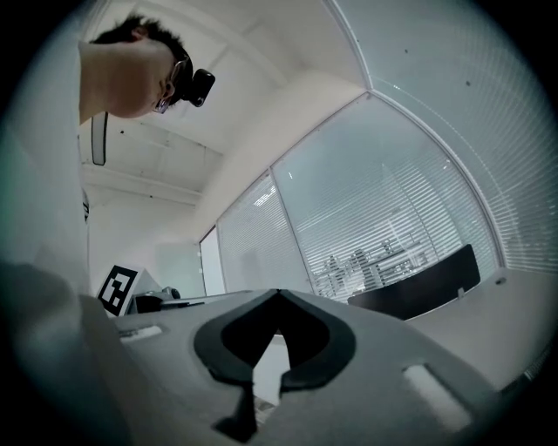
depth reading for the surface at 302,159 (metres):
1.09
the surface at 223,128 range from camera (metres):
1.82
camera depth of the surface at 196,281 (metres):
1.97
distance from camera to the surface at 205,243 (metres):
2.18
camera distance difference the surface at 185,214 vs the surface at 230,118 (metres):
0.80
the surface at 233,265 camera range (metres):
1.50
